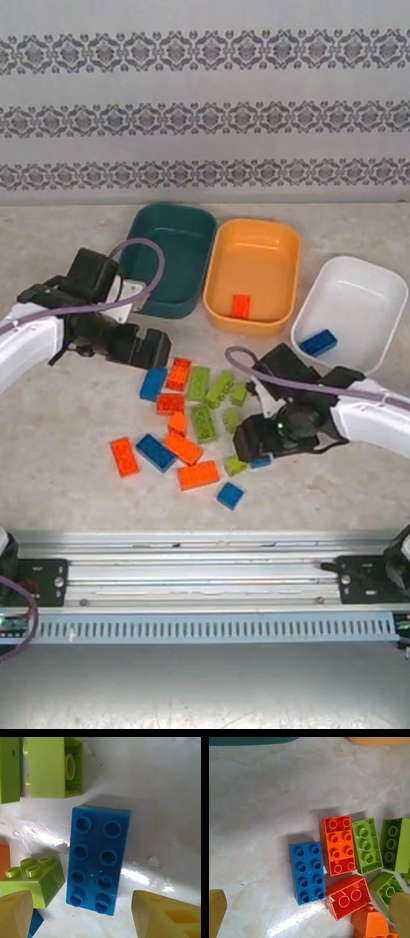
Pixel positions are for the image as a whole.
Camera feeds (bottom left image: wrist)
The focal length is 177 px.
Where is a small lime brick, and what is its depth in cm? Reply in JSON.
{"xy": [32, 880], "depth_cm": 10.5}
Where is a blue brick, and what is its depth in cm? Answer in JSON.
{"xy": [96, 858], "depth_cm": 10.0}
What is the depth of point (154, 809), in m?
0.104
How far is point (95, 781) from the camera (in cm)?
11.0
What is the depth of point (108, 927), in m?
0.134
